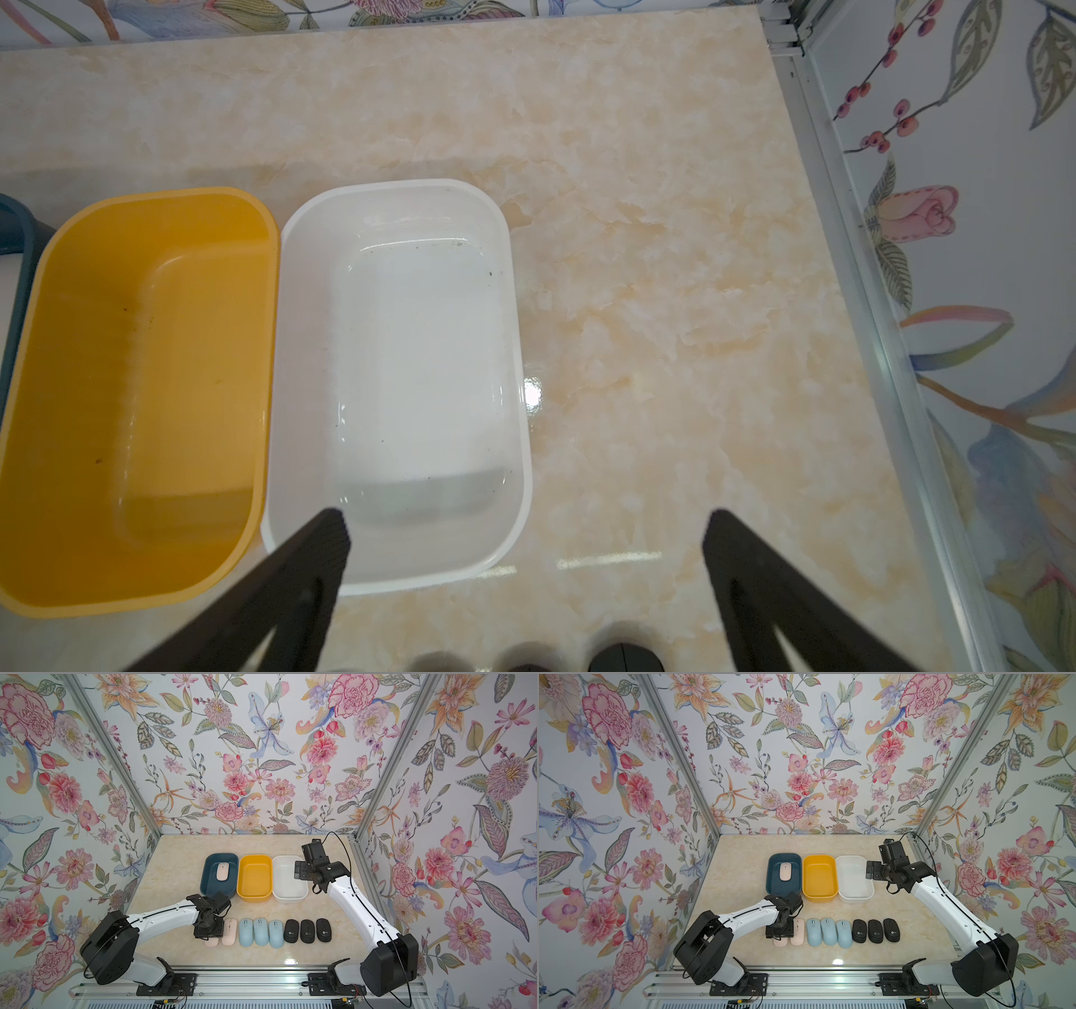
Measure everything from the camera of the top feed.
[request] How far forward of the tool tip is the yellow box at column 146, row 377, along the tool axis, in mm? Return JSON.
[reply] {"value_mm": 183}
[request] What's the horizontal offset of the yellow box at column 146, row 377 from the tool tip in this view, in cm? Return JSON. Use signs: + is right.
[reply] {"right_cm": -30.4}
